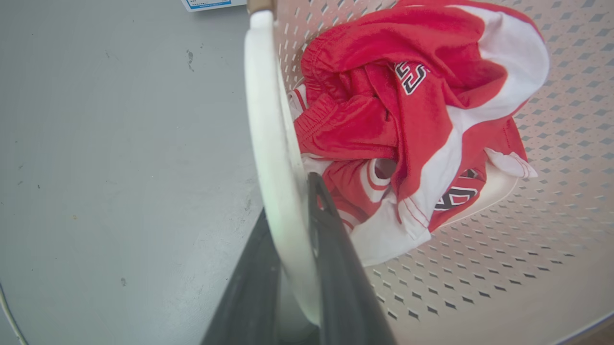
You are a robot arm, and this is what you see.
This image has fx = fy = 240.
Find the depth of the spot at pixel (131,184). 0.407 metres
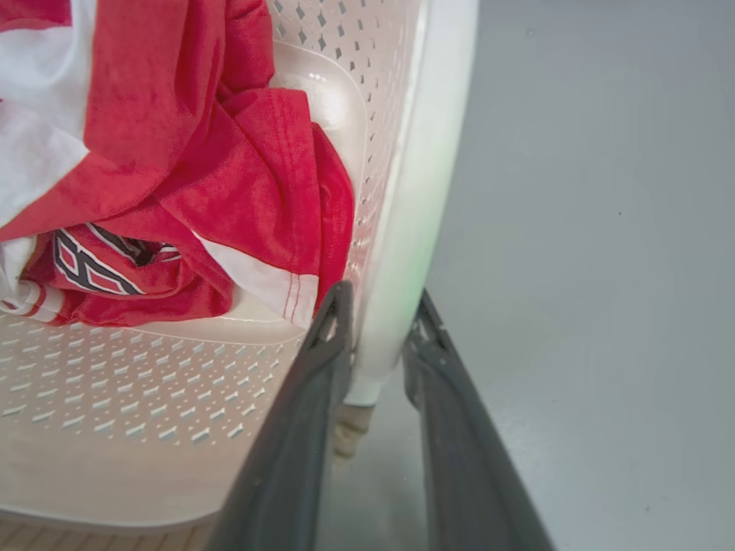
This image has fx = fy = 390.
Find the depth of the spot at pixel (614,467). 0.317 metres
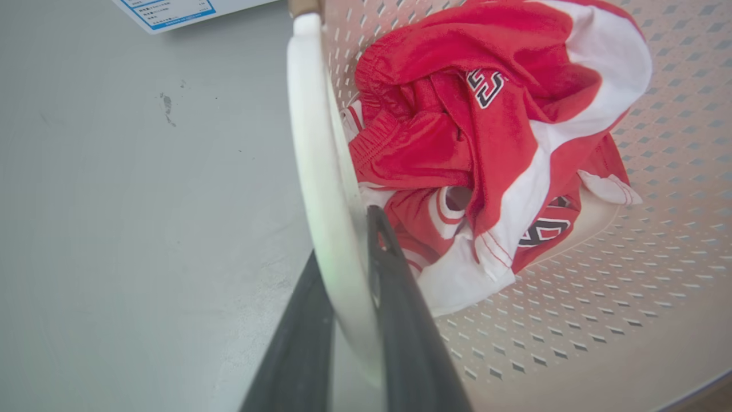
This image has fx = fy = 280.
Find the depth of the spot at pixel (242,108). 0.334 metres
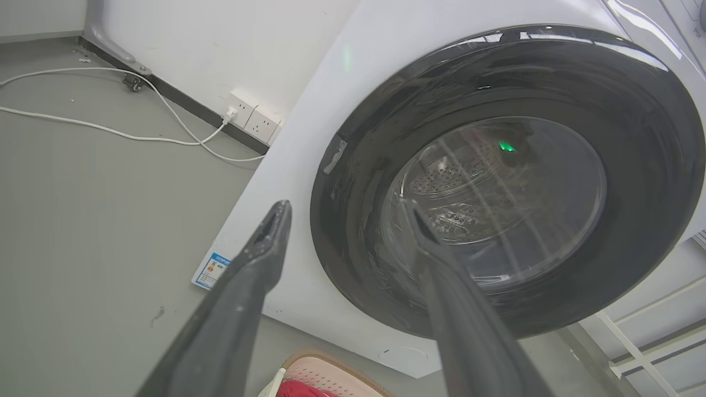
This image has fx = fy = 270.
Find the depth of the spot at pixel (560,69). 0.265 metres
